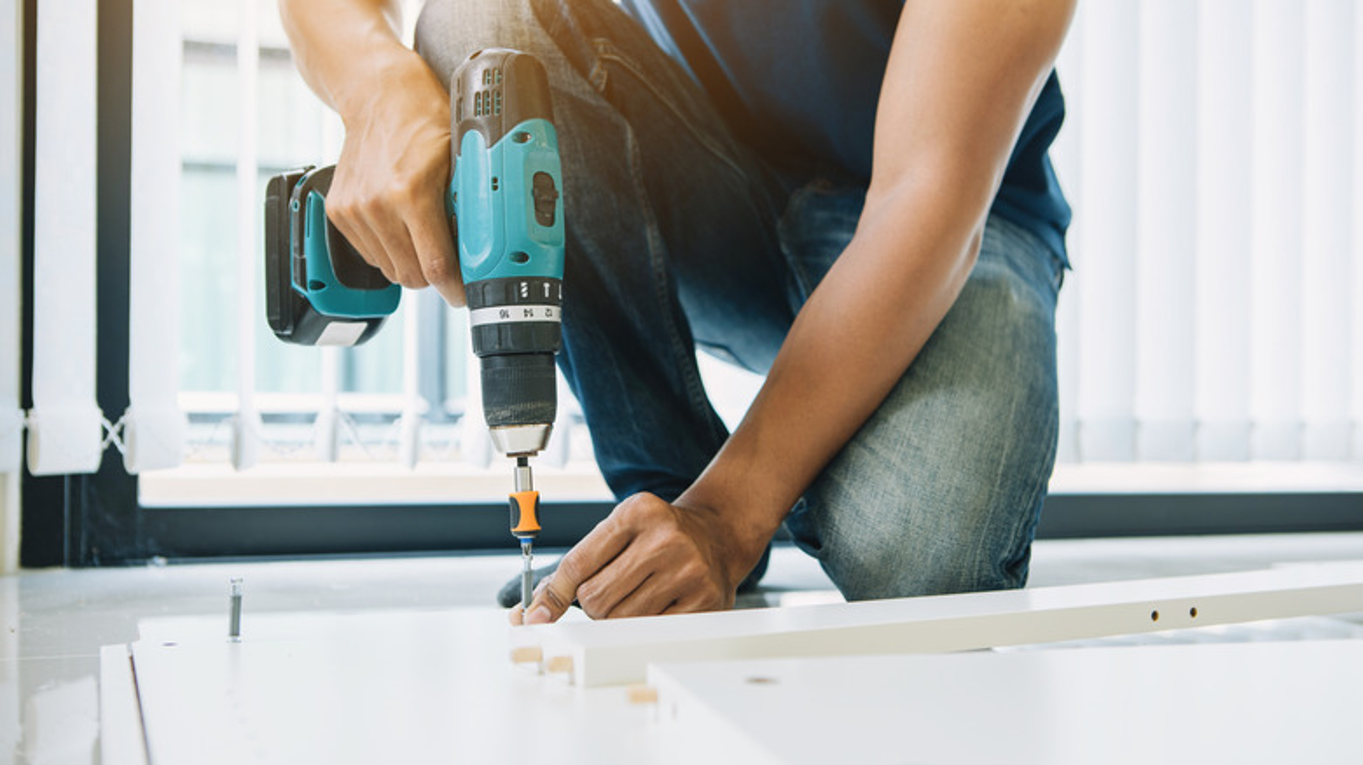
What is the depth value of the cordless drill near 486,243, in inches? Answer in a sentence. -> The camera is separated from the cordless drill near 486,243 by 27.6 in.
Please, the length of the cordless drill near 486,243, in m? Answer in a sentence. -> Judging from the image, the cordless drill near 486,243 is about 0.251 m long.
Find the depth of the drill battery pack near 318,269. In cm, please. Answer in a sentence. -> From the lens, the drill battery pack near 318,269 is about 84.5 cm away.
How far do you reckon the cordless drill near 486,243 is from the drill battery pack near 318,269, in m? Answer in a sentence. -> The direct distance between the cordless drill near 486,243 and the drill battery pack near 318,269 works out to 0.183 m.
